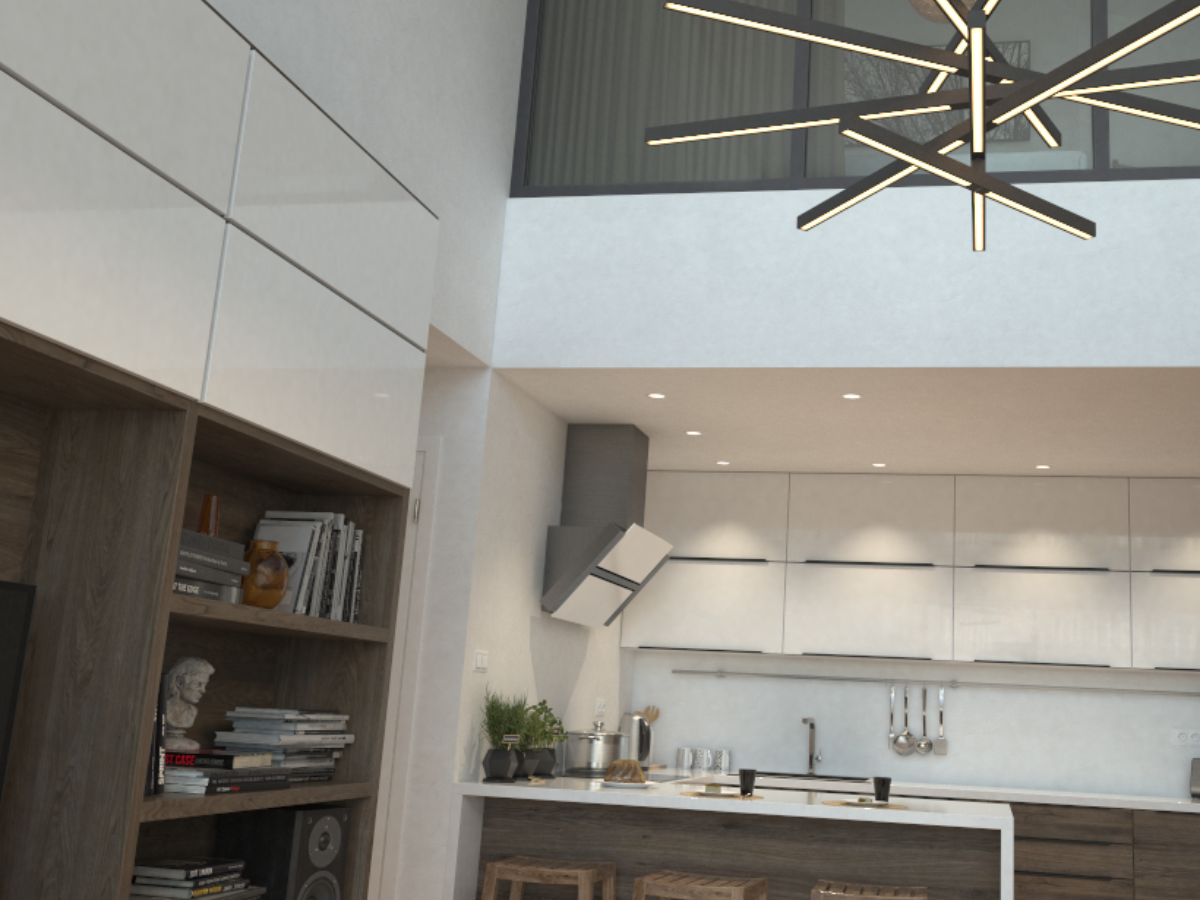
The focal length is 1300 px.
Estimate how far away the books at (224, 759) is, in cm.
289.5
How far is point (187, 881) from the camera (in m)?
2.893
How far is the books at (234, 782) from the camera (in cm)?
287.3
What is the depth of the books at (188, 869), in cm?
291.0
